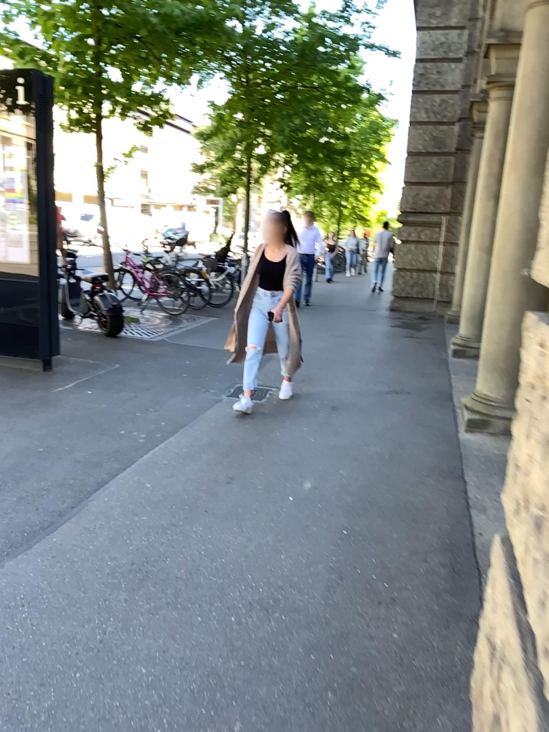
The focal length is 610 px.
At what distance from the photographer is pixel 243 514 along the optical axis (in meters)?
3.07

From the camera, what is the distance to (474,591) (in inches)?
96.7

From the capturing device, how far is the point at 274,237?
15.6ft

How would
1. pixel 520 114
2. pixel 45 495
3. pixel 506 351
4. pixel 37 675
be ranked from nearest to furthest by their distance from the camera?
pixel 37 675 → pixel 45 495 → pixel 520 114 → pixel 506 351

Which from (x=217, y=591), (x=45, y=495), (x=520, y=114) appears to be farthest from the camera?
(x=520, y=114)

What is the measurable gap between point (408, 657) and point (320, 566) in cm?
62

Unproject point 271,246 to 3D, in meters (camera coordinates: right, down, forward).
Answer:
(-0.03, -0.92, 4.77)

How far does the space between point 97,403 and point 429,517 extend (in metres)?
2.75

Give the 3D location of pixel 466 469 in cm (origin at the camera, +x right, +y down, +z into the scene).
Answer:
(117, 65, 378)

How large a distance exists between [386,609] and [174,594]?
0.81 m

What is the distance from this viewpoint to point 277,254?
478 cm

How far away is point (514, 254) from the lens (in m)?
4.28

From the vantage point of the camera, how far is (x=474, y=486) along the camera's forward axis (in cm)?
352

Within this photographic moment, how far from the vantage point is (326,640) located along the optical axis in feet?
7.02

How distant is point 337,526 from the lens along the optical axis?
117 inches

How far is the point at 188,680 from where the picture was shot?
191cm

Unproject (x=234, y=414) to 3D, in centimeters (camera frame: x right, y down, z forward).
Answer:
(-32, 40, 481)

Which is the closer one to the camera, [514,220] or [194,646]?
[194,646]

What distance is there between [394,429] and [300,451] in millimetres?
886

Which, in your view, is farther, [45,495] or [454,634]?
[45,495]

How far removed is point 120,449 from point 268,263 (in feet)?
6.19

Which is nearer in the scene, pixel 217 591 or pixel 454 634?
pixel 454 634

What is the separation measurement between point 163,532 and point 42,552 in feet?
1.72
